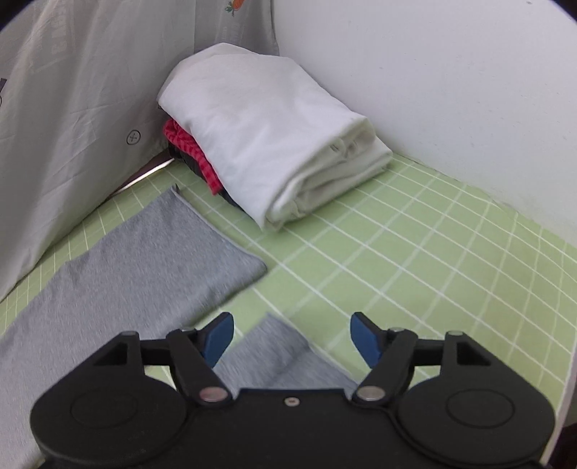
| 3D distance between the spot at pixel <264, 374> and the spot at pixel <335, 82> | 0.443 meters. |
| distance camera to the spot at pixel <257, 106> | 0.304 meters. |
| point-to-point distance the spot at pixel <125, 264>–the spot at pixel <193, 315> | 0.140 meters. |
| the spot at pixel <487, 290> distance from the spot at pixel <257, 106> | 0.338 meters. |
